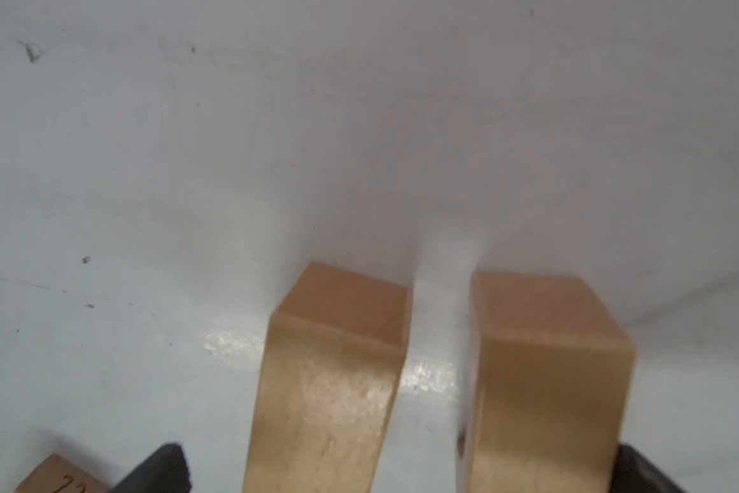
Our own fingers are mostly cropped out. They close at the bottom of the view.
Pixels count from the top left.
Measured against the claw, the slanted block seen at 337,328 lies left.
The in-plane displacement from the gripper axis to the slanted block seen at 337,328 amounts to 1.0 cm to the left and 3.0 cm up.
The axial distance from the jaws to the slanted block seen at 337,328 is 0.9 cm.
